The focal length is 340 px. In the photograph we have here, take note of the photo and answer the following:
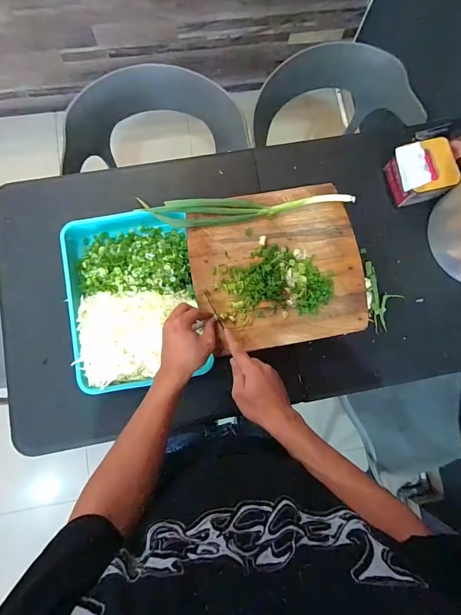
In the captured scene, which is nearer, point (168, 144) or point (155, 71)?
point (155, 71)

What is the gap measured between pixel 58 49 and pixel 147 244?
46.01 inches

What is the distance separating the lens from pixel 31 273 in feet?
2.504

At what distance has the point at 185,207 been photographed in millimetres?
620

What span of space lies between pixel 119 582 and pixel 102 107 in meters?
0.969

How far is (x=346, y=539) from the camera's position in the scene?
0.298m

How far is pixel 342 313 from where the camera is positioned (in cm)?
61.0

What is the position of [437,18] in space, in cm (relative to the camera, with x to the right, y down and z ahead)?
(64.8, -90.6, 107.0)

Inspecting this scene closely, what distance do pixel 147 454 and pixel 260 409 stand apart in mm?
165

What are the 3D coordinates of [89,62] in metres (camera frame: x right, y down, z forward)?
(-0.575, -0.995, 1.390)

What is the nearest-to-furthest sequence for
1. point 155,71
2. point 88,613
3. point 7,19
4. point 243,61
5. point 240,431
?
point 88,613 < point 240,431 < point 155,71 < point 7,19 < point 243,61

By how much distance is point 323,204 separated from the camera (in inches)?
24.60

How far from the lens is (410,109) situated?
942 millimetres

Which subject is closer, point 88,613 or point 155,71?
point 88,613

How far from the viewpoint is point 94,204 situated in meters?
0.793

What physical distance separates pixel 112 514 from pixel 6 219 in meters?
0.643

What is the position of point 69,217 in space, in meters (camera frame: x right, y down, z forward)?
(-0.372, -0.208, 0.787)

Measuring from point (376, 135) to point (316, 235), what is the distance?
63.0 centimetres

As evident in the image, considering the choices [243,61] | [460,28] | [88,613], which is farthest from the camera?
[243,61]

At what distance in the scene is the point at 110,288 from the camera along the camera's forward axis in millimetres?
703

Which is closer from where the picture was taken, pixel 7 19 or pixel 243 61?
pixel 7 19

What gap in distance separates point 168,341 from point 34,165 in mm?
1806

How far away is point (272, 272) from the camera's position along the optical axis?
0.595 meters
